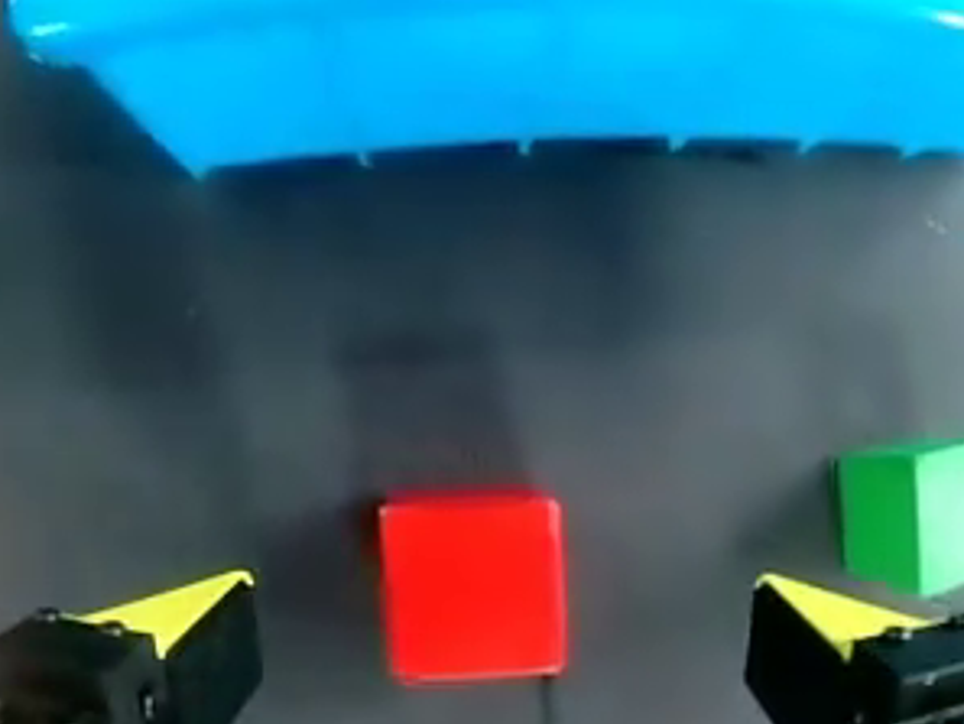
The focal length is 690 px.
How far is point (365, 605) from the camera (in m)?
0.13
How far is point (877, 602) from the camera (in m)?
0.14
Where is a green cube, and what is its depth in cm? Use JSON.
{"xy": [929, 501], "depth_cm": 11.3}
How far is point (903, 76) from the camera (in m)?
0.11
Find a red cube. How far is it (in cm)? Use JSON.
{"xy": [475, 563], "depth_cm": 10.4}
